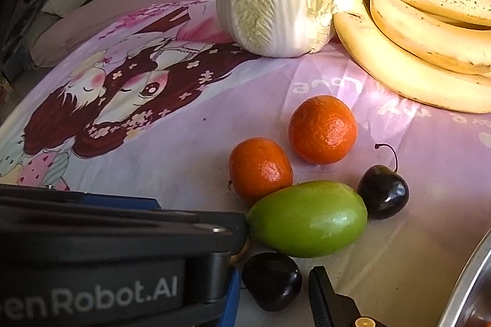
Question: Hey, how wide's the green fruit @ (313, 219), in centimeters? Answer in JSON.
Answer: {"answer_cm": 3}

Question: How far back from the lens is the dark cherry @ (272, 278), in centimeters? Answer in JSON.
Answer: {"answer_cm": 11}

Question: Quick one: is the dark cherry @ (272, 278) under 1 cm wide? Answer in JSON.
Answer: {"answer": false}

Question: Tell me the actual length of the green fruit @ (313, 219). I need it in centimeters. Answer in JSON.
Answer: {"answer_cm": 5}

